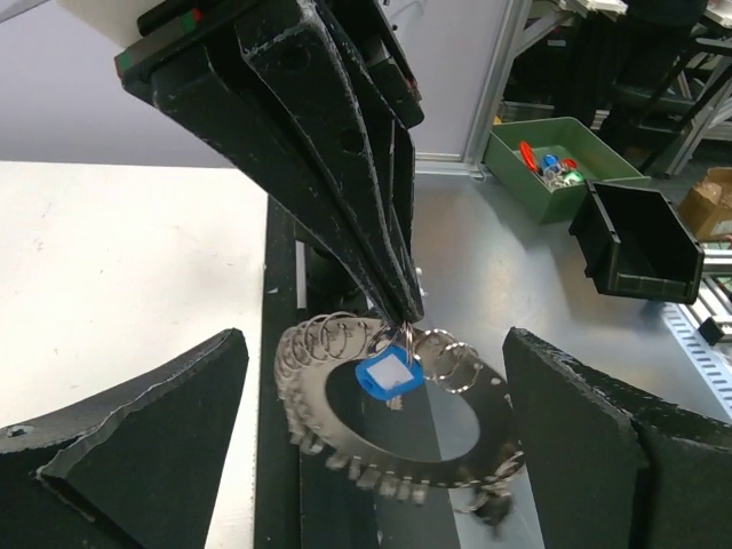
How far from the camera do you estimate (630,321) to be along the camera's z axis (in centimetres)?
61.2

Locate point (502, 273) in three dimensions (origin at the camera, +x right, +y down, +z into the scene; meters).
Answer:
(0.180, -0.001, 0.647)

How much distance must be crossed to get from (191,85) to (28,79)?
699 millimetres

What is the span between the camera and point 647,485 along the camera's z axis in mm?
69

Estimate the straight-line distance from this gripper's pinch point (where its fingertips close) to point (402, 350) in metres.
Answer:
0.057

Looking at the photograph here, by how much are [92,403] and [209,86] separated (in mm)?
87

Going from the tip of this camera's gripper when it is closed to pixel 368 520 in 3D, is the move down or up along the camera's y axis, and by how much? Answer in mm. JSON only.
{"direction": "down", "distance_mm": 184}

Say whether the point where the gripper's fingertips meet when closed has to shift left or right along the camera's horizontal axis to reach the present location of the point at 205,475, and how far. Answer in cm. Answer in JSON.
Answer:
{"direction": "left", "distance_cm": 4.1}

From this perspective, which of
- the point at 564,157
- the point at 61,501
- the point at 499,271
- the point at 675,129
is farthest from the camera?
the point at 675,129

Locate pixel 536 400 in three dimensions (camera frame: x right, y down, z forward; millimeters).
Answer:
(41, 31, 118)

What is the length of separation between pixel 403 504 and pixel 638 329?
0.384 m

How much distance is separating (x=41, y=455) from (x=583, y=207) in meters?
0.720

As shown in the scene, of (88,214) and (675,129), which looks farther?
(675,129)

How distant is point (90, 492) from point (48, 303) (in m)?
0.546

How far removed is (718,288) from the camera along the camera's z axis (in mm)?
673

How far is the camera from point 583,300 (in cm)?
63.2

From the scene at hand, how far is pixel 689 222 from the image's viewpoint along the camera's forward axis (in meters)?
2.066

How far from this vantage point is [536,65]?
2.240 metres

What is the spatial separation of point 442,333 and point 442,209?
1.786ft

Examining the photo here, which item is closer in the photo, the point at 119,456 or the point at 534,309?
the point at 119,456

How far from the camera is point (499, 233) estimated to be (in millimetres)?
710

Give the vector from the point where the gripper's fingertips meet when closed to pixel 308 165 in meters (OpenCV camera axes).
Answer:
(-0.022, -0.056, 0.015)

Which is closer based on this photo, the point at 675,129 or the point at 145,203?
the point at 145,203

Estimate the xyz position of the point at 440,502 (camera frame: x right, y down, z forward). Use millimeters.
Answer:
(65, 197, 422)

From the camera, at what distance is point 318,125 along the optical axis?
0.497 feet

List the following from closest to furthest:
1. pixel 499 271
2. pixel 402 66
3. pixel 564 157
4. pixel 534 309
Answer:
pixel 402 66 → pixel 534 309 → pixel 499 271 → pixel 564 157

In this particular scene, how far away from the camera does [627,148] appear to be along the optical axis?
174.1 cm
